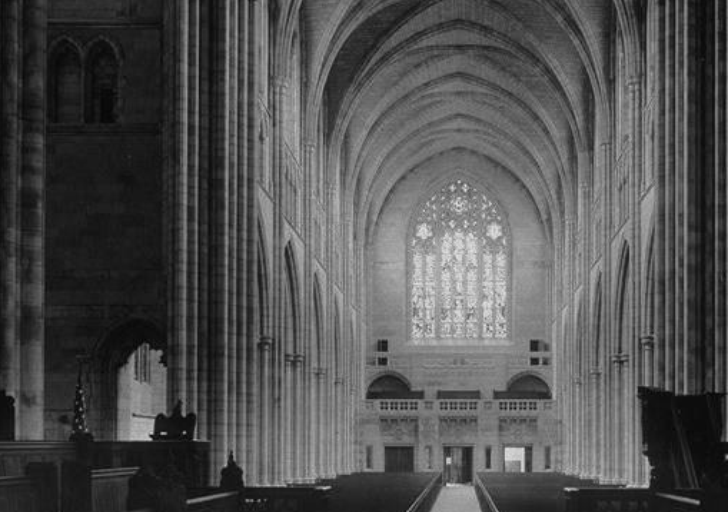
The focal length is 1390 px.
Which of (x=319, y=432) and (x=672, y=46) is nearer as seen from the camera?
(x=672, y=46)

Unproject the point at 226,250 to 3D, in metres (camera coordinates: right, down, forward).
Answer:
(-2.64, -0.10, 26.95)

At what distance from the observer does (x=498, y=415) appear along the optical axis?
199ft

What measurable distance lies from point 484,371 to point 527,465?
4.61m

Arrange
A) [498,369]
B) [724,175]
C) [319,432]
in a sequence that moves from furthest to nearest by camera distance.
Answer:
1. [498,369]
2. [319,432]
3. [724,175]

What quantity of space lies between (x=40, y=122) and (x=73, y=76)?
12606 mm

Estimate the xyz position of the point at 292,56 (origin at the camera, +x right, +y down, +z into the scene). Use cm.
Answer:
(-203, -568, 3970)

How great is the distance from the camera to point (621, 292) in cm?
3968

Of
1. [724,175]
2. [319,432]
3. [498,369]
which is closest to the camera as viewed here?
[724,175]

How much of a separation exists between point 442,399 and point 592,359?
15.1 m

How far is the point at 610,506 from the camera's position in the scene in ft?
52.6

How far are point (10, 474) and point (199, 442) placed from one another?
8013 millimetres

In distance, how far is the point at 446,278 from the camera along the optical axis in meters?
64.3

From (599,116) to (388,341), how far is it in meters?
23.7

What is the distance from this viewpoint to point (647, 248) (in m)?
33.0

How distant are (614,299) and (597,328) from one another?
6882 millimetres

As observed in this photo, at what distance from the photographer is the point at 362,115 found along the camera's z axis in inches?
2087

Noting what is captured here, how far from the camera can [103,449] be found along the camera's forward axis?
19.8 meters

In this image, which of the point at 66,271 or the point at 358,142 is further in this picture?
the point at 358,142

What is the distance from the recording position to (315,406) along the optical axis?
47405mm

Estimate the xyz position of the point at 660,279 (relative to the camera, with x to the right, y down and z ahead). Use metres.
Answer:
(5.99, 0.48, 28.03)

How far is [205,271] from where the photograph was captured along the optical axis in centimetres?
2669

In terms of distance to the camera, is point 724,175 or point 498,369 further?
point 498,369
